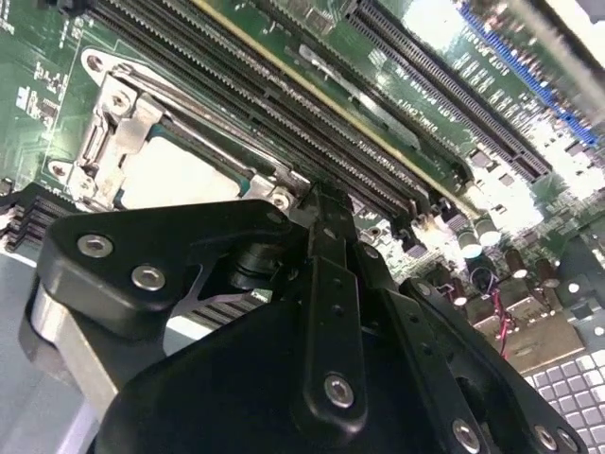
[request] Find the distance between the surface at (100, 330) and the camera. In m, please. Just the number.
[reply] 0.069
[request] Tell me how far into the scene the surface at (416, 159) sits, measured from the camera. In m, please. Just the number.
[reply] 0.136
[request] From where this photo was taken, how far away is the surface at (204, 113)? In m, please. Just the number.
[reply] 0.137
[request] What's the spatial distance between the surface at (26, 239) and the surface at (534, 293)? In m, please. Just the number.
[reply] 0.245
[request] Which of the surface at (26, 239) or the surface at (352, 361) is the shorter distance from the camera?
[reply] surface at (352, 361)
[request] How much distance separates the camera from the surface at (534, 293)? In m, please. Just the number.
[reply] 0.167
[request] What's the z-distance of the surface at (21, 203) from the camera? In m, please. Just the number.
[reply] 0.164
